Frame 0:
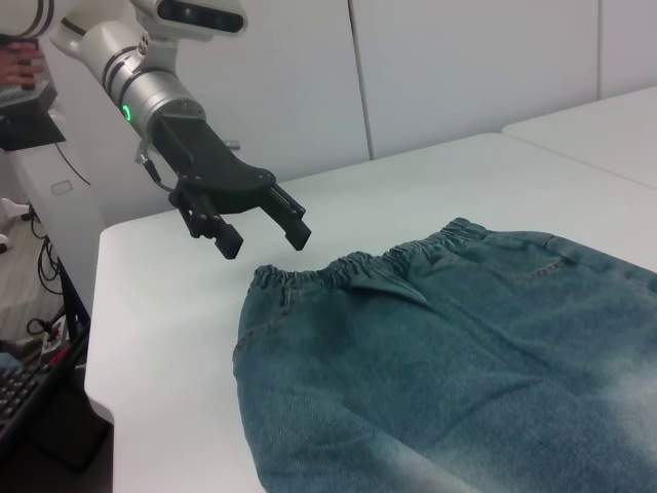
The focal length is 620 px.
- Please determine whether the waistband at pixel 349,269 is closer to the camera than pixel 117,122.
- yes
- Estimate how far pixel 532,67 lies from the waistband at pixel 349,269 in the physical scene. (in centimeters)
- approx. 55.7 cm
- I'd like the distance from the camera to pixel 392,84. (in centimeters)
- approx. 91.7 cm
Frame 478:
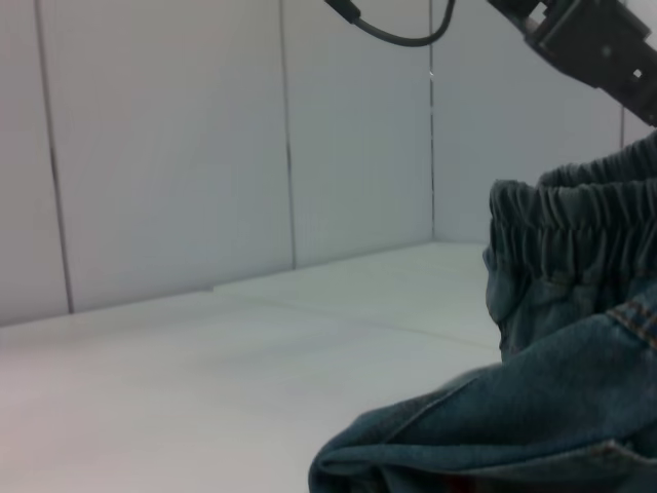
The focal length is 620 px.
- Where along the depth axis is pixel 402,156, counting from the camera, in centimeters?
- approx. 128.3 cm
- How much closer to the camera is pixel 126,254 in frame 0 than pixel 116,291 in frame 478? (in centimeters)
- 12.2 cm
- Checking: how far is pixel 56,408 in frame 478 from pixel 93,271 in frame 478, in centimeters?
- approx. 39.4 cm
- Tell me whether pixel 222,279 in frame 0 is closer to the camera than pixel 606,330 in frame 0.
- no
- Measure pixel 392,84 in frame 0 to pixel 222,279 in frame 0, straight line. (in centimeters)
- approx. 43.1 cm
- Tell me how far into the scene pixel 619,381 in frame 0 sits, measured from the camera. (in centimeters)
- approx. 40.8 cm
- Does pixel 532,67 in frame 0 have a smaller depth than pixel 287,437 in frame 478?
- no
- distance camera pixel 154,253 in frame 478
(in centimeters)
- approx. 92.1 cm
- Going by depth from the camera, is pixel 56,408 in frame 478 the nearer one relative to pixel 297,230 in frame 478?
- yes
